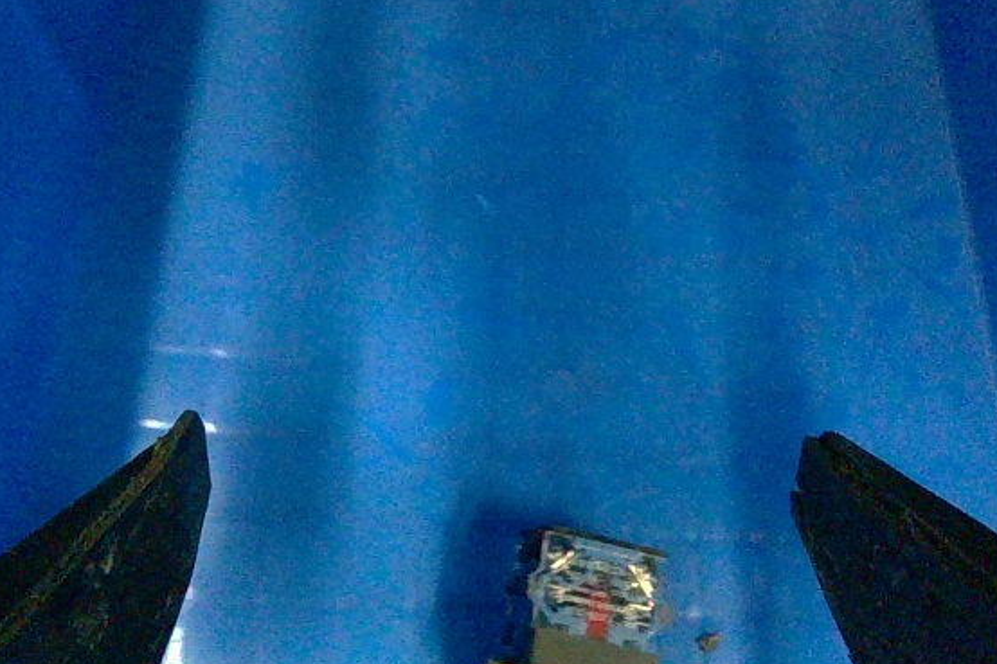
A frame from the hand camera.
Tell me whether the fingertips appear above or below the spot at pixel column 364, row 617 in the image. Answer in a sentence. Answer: The fingertips appear above the spot at pixel column 364, row 617 in the image.
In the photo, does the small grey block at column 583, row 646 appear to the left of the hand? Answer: No.
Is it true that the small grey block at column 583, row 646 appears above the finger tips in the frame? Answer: No.
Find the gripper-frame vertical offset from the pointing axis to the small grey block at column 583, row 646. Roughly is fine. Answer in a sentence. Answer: On the wrist cam picture, the small grey block at column 583, row 646 is away from where the fingers aim, vertically, by 9 cm down.
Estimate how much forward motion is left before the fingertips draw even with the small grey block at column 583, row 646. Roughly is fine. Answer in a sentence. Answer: Along the tool axis, the small grey block at column 583, row 646 sits beyond the tool tip by 3 cm.
